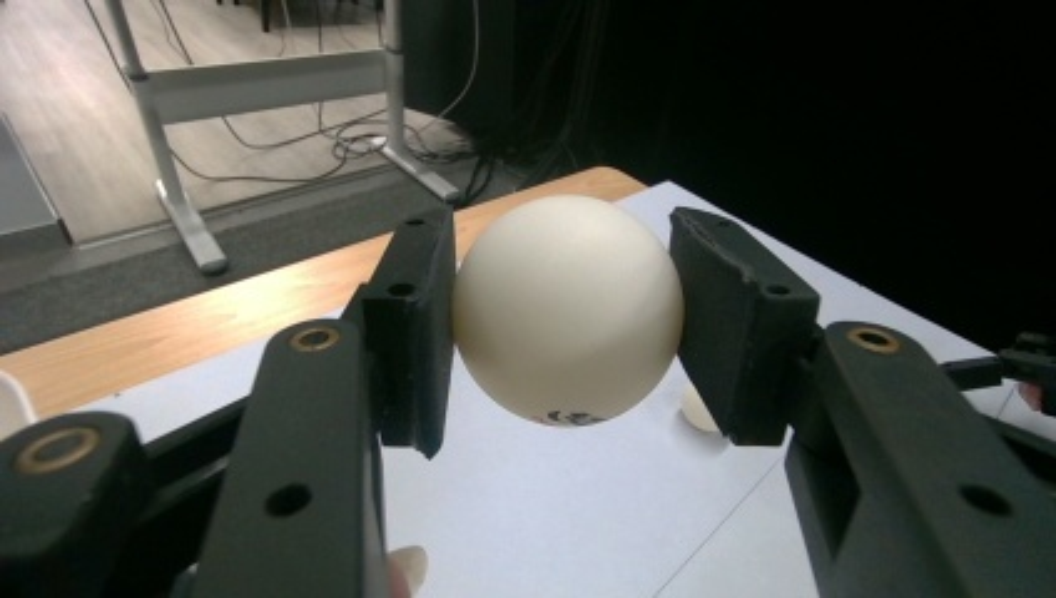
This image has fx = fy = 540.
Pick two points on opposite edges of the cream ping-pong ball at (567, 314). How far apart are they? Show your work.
Actual size ≈ 4.6 cm
Opposite edges: (567, 195), (567, 424)
Apparent size = 424 - 195 = 229 px
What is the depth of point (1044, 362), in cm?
36.7
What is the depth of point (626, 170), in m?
1.701
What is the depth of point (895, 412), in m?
0.063
